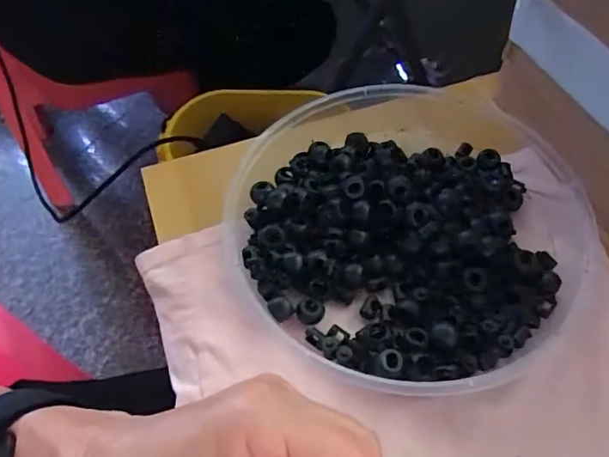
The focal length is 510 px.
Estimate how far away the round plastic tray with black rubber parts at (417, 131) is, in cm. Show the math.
Edges: (222, 223), (594, 223)
Real size ≈ 26.0 cm
Size in the image = 594 - 222 = 372 px
Distance = focal length × real size / size in the image = 510 × 26.0 / 372 = 35.6 cm
